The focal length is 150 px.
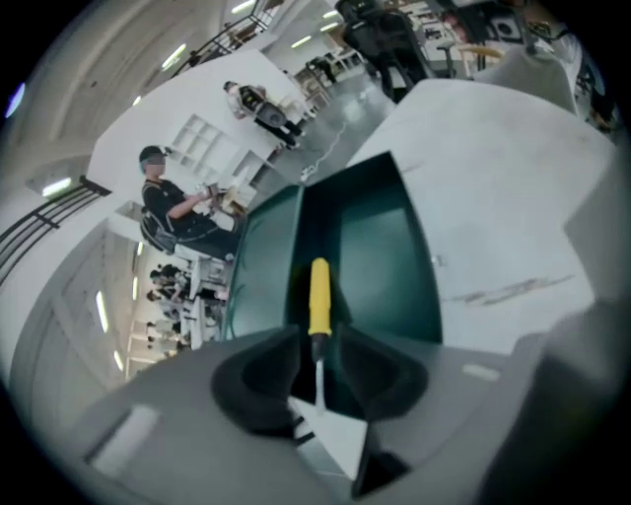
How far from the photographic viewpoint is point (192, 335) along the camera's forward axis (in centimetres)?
149.0

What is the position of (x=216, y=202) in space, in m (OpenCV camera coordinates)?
(-1.925, -0.956, 2.434)

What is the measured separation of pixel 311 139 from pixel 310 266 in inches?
112.14

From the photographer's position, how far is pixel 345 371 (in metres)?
0.077

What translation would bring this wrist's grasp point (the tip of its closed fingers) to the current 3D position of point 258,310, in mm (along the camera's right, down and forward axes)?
(-78, 15, 54)

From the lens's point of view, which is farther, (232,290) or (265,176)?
(265,176)

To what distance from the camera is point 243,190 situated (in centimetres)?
272.1

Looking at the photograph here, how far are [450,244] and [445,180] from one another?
0.278 feet

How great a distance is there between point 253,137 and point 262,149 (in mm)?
321

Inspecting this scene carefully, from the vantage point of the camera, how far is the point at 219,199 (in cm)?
245.1

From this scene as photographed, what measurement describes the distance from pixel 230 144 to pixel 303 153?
160.4 cm

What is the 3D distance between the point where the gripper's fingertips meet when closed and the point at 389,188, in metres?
0.180

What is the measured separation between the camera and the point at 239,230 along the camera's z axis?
7.351ft

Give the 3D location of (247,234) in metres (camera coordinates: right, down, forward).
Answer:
(-0.119, -0.032, 0.240)

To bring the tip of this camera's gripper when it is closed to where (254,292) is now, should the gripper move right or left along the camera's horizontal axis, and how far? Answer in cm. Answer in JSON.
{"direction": "left", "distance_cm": 8.8}

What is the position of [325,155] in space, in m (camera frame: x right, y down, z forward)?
(0.111, -1.310, 1.784)

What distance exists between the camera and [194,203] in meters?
0.917

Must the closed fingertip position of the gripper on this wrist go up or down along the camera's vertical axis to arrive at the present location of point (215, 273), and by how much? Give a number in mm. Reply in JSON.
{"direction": "down", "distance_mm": 404}

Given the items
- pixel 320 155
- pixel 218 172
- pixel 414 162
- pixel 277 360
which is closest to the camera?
pixel 277 360

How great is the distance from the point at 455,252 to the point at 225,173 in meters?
3.212

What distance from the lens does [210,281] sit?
2085mm

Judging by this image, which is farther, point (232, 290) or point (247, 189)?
point (247, 189)

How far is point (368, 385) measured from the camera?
65 millimetres

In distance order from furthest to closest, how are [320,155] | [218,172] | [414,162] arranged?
[218,172] > [320,155] > [414,162]

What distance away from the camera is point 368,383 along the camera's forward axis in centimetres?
6.5

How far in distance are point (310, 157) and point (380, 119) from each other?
1.107 m

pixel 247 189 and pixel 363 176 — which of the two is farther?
pixel 247 189
